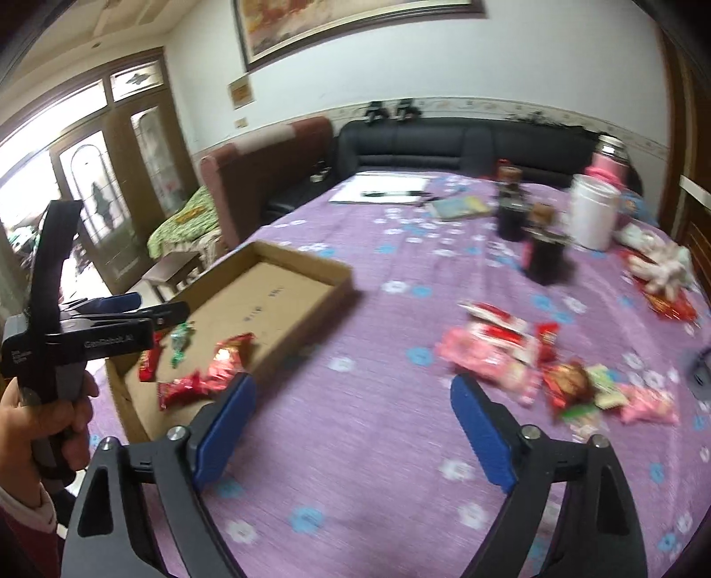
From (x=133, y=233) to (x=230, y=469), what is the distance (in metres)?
3.242

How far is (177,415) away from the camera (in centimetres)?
22.0

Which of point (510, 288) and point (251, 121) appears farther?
point (251, 121)

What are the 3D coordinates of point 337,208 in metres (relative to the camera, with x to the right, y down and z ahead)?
(-0.036, -0.188, 0.544)

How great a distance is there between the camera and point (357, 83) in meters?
1.414

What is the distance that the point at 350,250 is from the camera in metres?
0.406

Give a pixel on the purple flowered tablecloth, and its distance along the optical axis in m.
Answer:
[356,467], 0.176 m

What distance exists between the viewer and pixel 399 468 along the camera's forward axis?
0.170 metres

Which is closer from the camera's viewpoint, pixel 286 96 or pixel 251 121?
pixel 286 96

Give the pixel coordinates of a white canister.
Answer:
[593, 218]

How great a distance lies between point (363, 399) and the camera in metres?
0.222

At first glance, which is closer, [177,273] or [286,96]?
[177,273]

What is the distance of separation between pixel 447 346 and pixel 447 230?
25.6cm

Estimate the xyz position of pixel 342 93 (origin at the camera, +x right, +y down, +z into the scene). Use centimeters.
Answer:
(-8.4, -143.4, 150.5)

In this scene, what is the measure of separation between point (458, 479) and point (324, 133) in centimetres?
196.8

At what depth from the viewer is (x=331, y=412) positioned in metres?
0.216

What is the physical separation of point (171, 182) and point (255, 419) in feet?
11.237

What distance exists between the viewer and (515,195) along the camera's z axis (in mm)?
365

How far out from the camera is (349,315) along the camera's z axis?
0.303 meters
